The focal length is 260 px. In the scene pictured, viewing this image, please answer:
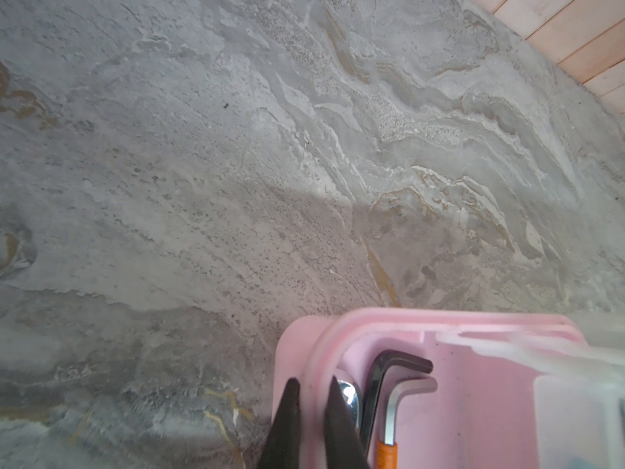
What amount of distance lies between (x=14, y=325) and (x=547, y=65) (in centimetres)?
50.3

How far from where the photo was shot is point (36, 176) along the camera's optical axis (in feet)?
0.376

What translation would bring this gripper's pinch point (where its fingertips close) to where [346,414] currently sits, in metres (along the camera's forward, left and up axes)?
(-0.020, -0.011, 0.006)

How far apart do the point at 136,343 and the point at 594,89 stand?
63.3cm

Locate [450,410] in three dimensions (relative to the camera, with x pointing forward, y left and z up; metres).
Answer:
(0.169, -0.090, -0.108)

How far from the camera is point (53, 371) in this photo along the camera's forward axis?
0.106 metres

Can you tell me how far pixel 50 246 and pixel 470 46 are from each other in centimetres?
35.2

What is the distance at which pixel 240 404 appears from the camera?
0.434 ft

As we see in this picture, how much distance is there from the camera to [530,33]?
338 mm

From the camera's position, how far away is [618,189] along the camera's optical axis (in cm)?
34.9

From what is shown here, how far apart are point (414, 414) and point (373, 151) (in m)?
0.164

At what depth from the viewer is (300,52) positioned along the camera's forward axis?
180 mm

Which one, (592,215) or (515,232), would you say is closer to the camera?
(515,232)

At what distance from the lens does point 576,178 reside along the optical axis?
12.14 inches

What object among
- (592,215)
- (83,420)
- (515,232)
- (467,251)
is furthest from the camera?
(592,215)

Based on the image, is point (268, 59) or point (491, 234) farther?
point (491, 234)

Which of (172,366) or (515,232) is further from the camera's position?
(515,232)

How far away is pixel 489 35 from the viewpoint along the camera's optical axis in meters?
0.277

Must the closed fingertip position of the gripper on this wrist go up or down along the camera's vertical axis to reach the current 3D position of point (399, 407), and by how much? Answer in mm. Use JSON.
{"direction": "down", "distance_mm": 45}

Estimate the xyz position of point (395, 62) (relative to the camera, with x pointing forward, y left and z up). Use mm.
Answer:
(215, -66, 129)

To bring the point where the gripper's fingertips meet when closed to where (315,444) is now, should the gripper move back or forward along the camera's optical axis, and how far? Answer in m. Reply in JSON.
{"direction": "back", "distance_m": 0.017}

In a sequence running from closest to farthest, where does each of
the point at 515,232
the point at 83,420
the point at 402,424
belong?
the point at 83,420
the point at 402,424
the point at 515,232

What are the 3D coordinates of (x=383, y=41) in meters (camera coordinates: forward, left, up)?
(0.213, -0.056, 0.143)

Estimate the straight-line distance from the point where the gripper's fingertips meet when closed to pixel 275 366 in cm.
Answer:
5.4

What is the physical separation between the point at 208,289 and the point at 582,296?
1.208 feet

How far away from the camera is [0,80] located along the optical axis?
11.5cm

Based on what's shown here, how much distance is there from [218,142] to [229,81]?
0.121 feet
